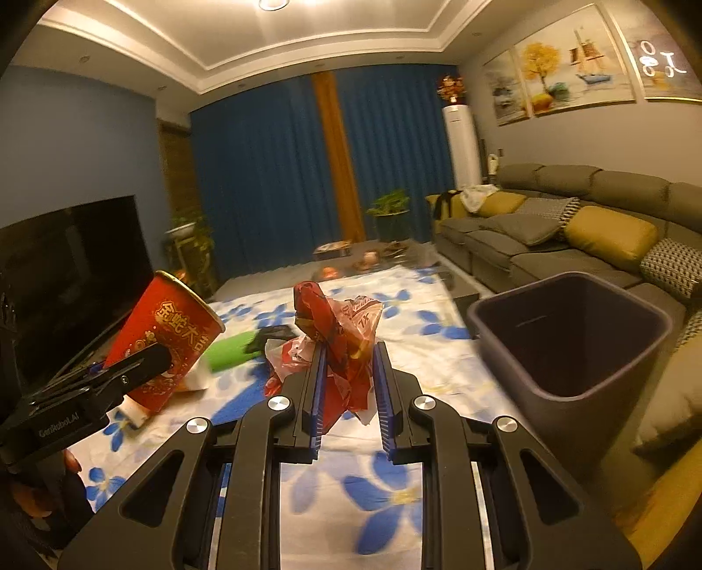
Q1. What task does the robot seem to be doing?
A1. Clearing trash off a table

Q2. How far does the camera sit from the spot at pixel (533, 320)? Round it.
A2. 0.4 m.

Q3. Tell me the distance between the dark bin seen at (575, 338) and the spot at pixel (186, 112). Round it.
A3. 4.2 m.

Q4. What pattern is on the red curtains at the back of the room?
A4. The curtains are blue and orange-brown, not red.

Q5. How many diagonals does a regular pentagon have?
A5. A regular pentagon has five diagonals.

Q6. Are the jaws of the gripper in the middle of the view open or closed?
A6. They are partly closed, pinching a crumpled wrapper between them.

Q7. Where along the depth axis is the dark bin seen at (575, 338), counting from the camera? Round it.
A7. 0.3 m.

